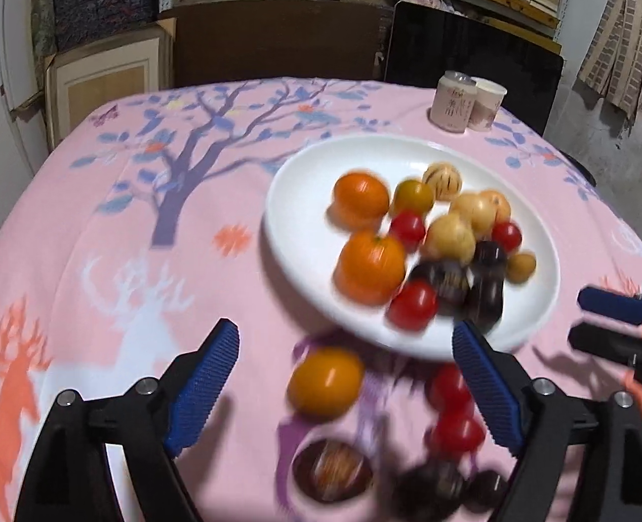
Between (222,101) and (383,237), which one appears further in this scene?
(222,101)

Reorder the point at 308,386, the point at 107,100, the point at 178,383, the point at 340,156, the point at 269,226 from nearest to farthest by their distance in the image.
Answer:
the point at 178,383 → the point at 308,386 → the point at 269,226 → the point at 340,156 → the point at 107,100

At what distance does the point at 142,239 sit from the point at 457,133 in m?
0.472

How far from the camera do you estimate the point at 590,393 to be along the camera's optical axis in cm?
16.6

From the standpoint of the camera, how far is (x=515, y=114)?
1.231m

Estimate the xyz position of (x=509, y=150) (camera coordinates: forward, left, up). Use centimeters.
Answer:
(42.1, -30.7, 17.8)

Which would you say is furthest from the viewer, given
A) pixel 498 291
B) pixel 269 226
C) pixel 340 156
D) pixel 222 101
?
pixel 222 101

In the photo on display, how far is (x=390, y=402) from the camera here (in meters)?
0.174

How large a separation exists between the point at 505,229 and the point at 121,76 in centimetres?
135.5

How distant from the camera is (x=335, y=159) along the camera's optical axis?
0.992 feet

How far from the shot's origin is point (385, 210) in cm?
24.4

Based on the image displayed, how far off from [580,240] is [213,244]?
1.339 feet

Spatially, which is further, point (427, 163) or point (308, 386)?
point (427, 163)

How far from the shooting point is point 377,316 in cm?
20.1

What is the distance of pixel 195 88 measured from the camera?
0.475 meters

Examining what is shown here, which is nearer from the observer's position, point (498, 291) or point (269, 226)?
point (498, 291)

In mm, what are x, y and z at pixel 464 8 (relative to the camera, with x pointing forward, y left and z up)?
(989, -655, 1183)

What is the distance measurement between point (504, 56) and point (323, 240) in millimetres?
1450

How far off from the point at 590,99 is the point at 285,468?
6.150ft

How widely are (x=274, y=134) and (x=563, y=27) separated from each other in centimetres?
186.2

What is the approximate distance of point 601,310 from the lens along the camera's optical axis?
0.141 metres

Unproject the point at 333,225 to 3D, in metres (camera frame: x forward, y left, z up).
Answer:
(0.260, -0.010, 0.030)

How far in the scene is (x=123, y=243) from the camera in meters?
0.235
